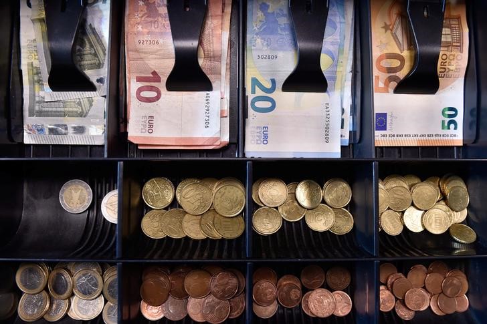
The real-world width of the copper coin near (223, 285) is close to 0.021 meters.
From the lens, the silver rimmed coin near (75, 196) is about 0.289 meters away.
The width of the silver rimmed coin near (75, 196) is 0.026 meters.
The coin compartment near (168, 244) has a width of 0.091 meters.
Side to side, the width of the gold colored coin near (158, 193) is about 0.025 meters.
